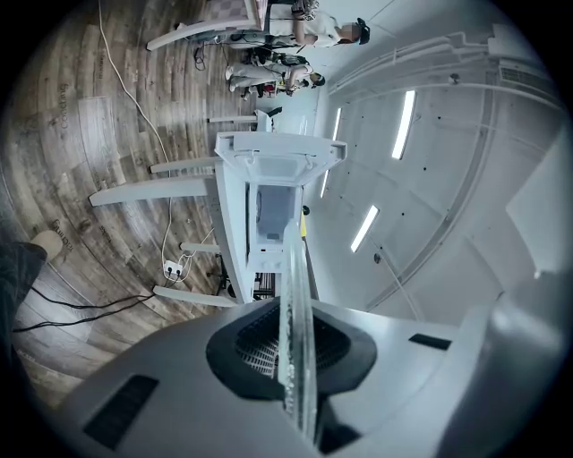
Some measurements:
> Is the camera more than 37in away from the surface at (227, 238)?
no
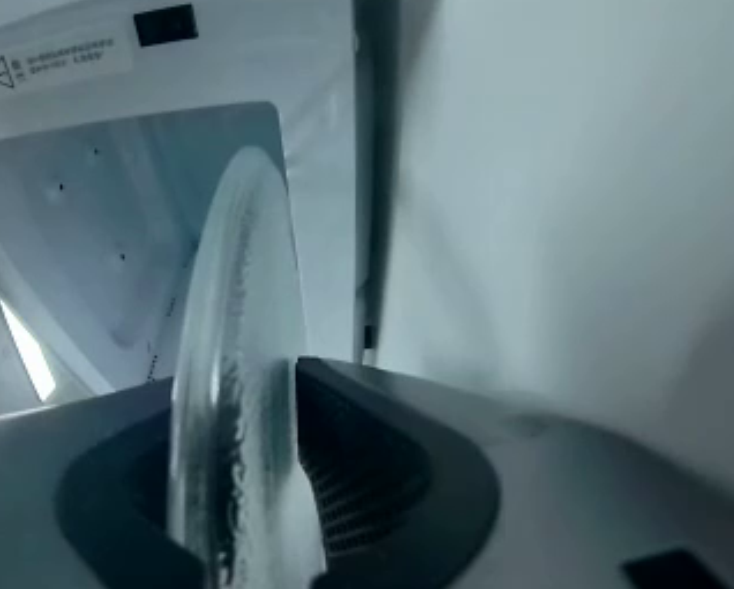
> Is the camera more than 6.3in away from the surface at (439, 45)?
no
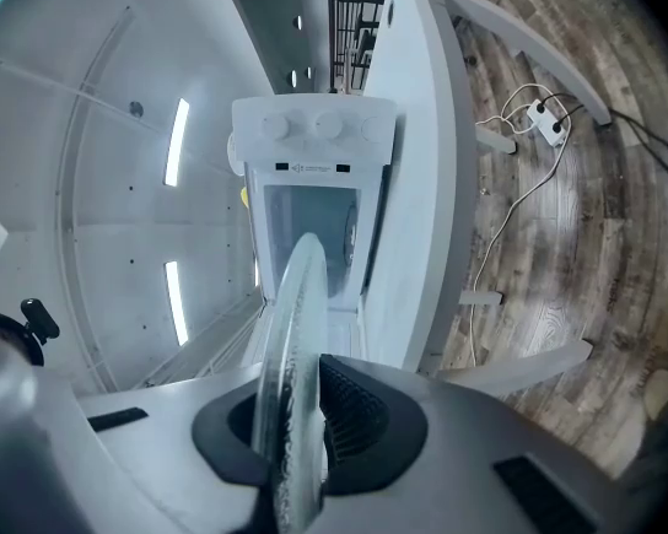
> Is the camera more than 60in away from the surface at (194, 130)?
yes
